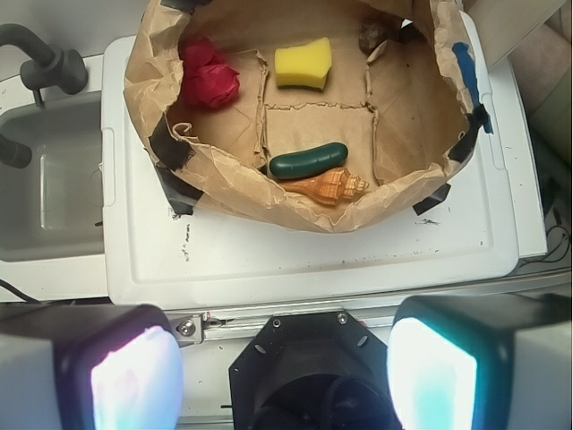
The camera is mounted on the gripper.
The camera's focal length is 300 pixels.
Input: Check: the brown paper basin at (295, 210) nearer than 4 inches to camera?
(A) No
(B) Yes
Output: (A) No
Input: Tell me the distance between the camera and the spot at pixel (115, 133).
(A) 25.2 inches
(B) 12.0 inches
(C) 2.7 inches
(D) 5.7 inches
Output: (B) 12.0 inches
Input: please estimate depth for the small red crumpled paper wad at (210, 73)
(A) 15.9 inches
(B) 10.1 inches
Output: (B) 10.1 inches
Input: What's the distance from my viewpoint to the spot at pixel (191, 61)?
(A) 10.1 inches
(B) 19.0 inches
Output: (A) 10.1 inches
Input: Kindly provide the distance between the small red crumpled paper wad at (210, 73) and the brown paper basin at (295, 210).
(A) 32.1 inches
(B) 6.6 inches
(C) 18.9 inches
(D) 11.2 inches
Output: (B) 6.6 inches
Input: Need to know the nearer one: the spot at pixel (164, 239) or the spot at pixel (264, 183).
(A) the spot at pixel (264, 183)
(B) the spot at pixel (164, 239)
Output: (A) the spot at pixel (264, 183)
Input: Which is at a greater distance from the camera, the spot at pixel (38, 171) or the spot at pixel (338, 239)?
(A) the spot at pixel (338, 239)
(B) the spot at pixel (38, 171)
Output: (B) the spot at pixel (38, 171)
